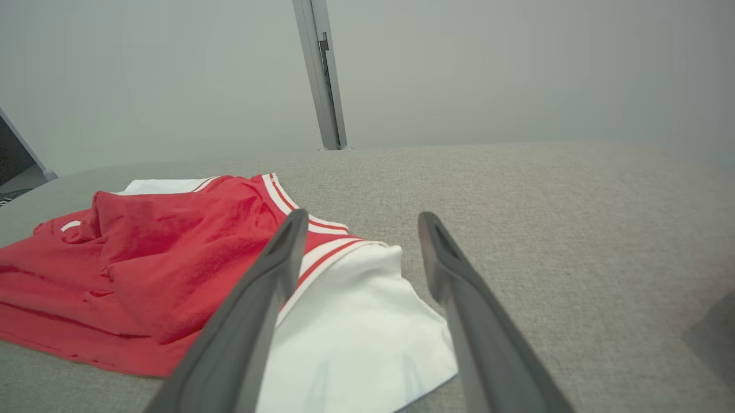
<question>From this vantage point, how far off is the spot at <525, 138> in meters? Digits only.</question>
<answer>0.647</answer>
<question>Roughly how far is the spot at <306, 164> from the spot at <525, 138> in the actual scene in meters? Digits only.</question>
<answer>0.527</answer>
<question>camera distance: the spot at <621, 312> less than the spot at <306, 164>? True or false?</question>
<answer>True.</answer>
